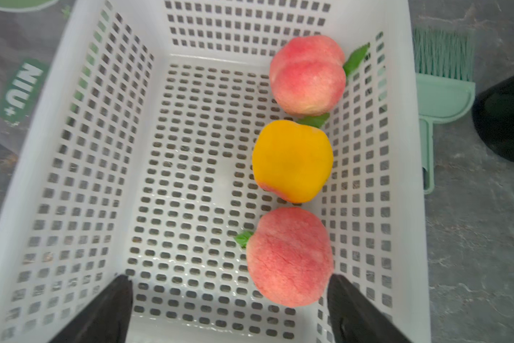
### The yellow fruit at (291, 154) — how wide is it in reality in mm? Reply in plain English.
The breadth of the yellow fruit at (291, 154) is about 67 mm.

### depth from camera for the basket
(in mm) Reply in plain English.
The basket lies at roughly 262 mm from the camera.

